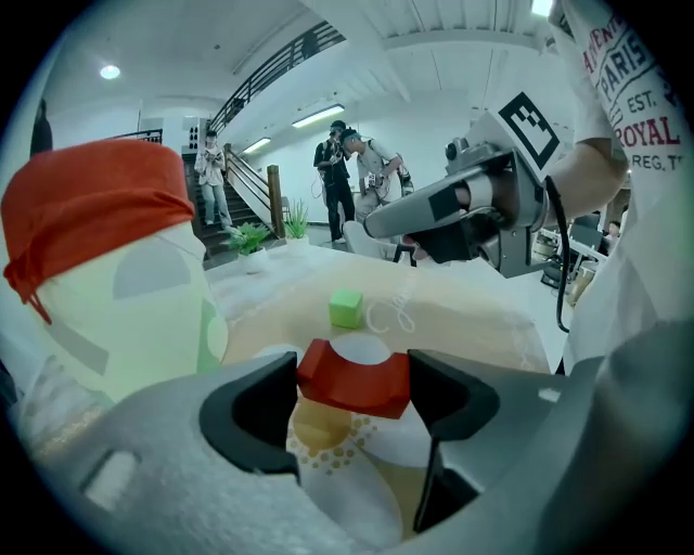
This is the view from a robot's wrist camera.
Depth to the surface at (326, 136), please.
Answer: 281 cm
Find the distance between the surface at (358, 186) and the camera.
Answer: 297 cm
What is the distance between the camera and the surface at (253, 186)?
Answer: 291 cm
